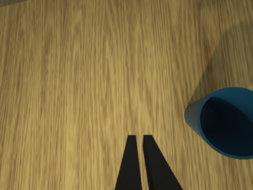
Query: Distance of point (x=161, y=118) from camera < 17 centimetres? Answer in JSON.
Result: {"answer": false}
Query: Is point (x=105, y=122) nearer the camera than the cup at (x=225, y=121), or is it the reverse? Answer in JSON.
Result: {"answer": "cup at (x=225, y=121)"}
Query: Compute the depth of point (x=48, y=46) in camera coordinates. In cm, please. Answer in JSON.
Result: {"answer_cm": 29.9}
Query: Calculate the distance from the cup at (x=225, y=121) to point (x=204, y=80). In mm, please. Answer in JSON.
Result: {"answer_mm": 79}
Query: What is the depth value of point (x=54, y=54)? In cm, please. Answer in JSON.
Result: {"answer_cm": 29.3}
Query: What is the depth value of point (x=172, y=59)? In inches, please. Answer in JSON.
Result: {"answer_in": 9.2}
